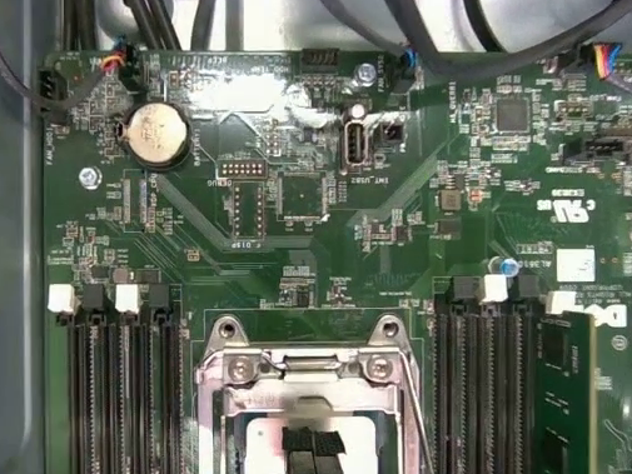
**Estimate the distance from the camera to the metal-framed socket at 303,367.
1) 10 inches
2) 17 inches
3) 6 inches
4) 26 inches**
3

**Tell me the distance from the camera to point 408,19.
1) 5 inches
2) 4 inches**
1

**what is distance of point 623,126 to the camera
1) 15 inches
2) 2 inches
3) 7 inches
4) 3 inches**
3

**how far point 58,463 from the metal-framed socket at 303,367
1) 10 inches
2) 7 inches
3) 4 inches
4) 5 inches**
3

